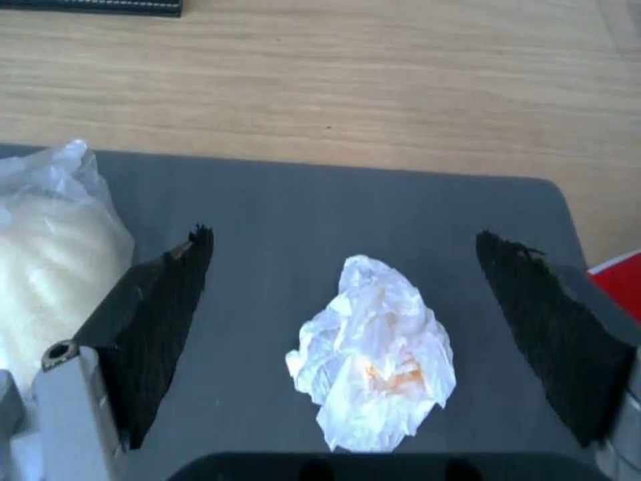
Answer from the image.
How wide is the crumpled white tissue, for grasping purposes? Answer in cm.
8 cm
